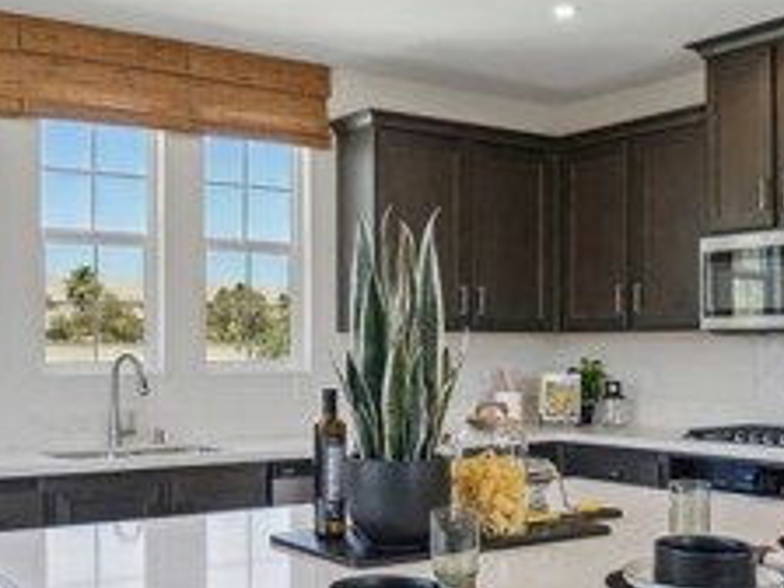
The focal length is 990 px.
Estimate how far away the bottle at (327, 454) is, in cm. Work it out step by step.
Edges: (330, 388), (329, 539)
Physical size ≈ 33.7 cm
Size in pixels = sqrt((330 - 329)^2 + (539 - 388)^2) = 151 px
Depth = focal length * physical size / size in pixels = 990 * 33.7 / 151 = 220.9 cm
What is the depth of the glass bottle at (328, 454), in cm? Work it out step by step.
Edges: (331, 388), (329, 539)
Physical size ≈ 33.7 cm
Size in pixels = sqrt((331 - 329)^2 + (539 - 388)^2) = 151 px
Depth = focal length * physical size / size in pixels = 990 * 33.7 / 151 = 220.9 cm
